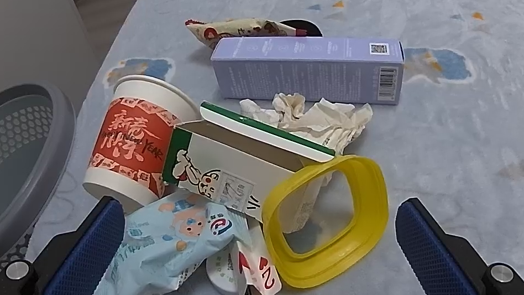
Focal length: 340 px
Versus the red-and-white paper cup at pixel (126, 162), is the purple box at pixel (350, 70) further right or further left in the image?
Right.

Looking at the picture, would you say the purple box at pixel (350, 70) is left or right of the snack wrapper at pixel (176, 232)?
Right.

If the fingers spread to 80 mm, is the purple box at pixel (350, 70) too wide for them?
No.

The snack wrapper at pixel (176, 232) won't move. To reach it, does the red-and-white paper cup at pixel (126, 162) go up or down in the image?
Down.

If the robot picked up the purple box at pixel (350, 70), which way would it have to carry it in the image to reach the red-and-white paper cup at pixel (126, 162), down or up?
Down.

